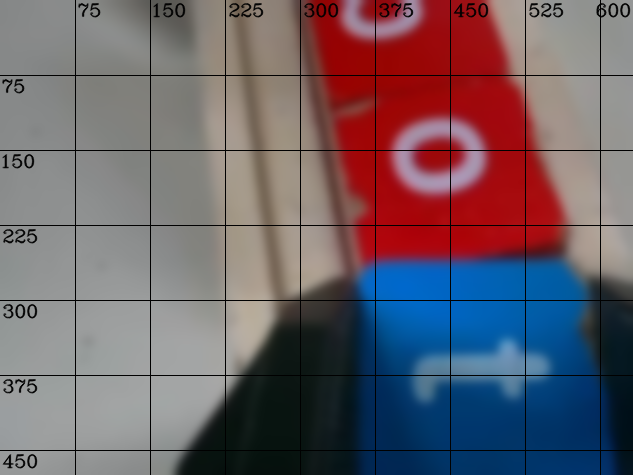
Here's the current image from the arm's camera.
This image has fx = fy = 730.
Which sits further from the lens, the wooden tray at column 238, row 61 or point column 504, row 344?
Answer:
The wooden tray at column 238, row 61.
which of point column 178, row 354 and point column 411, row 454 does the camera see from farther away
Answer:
Point column 178, row 354.
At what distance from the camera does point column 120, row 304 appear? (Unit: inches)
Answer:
4.5in.
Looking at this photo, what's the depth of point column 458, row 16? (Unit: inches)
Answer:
4.5in.
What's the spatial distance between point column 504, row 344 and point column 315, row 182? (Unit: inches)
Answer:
1.5in.
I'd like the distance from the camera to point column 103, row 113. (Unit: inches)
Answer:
5.1in.
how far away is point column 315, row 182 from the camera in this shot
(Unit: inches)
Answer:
4.3in.
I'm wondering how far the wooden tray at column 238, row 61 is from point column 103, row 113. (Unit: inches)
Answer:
1.0in.
